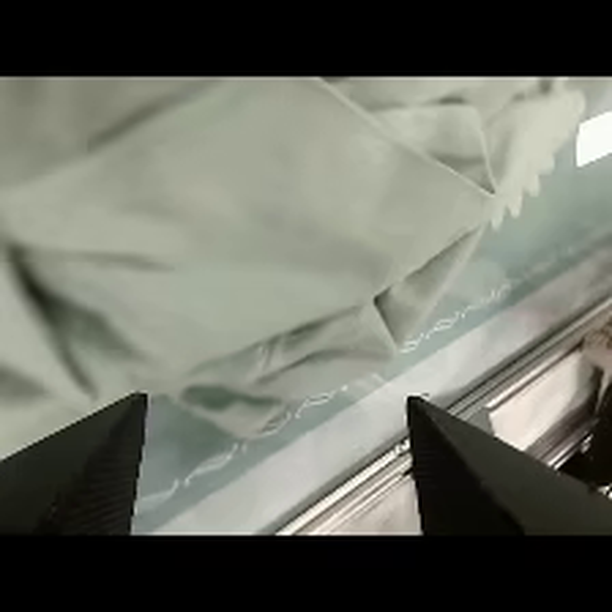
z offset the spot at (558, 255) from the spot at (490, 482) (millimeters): 398
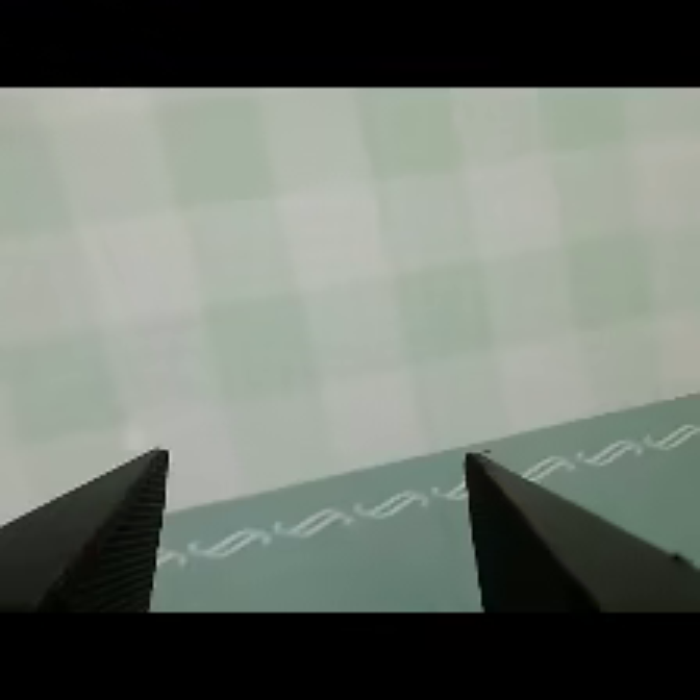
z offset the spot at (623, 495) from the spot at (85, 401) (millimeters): 59
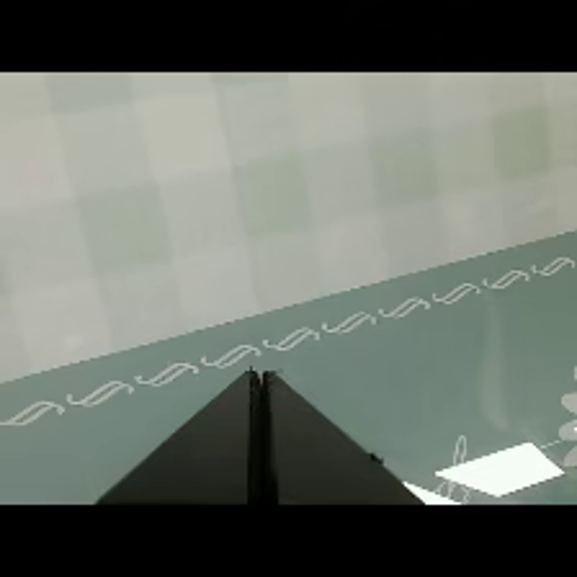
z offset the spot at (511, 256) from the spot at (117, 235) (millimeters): 69
